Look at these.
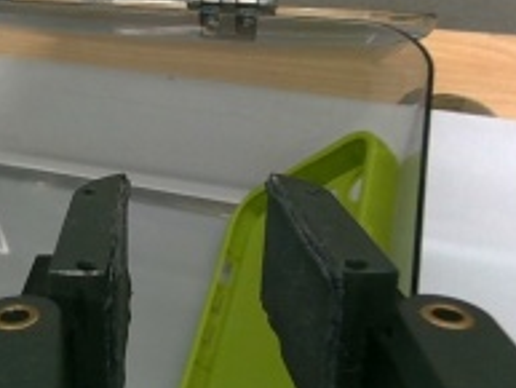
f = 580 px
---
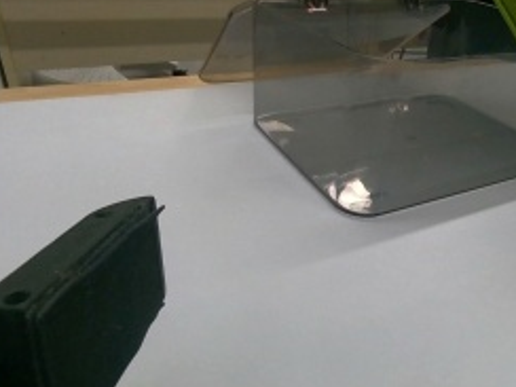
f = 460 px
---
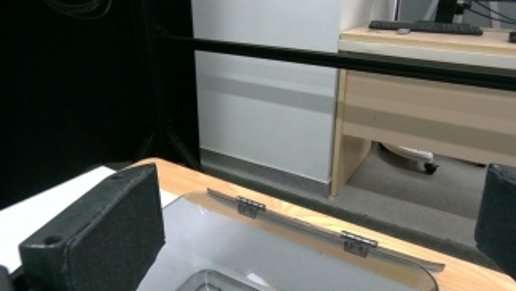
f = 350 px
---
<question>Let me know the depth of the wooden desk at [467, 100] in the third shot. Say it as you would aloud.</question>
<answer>One hundred fourteen centimetres.</answer>
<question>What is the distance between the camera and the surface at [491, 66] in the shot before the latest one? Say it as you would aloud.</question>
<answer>Twenty-five centimetres.</answer>
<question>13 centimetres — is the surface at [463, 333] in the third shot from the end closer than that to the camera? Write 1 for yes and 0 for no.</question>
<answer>1</answer>
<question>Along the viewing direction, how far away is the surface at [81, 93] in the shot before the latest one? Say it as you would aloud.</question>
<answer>Forty-seven centimetres.</answer>
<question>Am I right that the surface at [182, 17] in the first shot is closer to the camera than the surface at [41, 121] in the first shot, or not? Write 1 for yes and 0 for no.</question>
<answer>1</answer>
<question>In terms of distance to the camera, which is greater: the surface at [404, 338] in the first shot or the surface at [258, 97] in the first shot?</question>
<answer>The surface at [258, 97] in the first shot.</answer>
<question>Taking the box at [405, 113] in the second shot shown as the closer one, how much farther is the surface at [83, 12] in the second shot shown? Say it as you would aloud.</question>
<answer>One hundred eight centimetres.</answer>
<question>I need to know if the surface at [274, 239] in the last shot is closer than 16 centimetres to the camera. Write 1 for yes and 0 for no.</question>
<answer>0</answer>
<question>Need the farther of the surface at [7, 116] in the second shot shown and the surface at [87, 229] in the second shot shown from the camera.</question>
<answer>The surface at [7, 116] in the second shot shown.</answer>
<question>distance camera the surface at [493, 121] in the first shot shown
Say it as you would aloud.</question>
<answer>Thirty centimetres.</answer>
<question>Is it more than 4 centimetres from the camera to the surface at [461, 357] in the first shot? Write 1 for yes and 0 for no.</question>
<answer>1</answer>
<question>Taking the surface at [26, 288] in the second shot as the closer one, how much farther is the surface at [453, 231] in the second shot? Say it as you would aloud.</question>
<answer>Twenty centimetres.</answer>
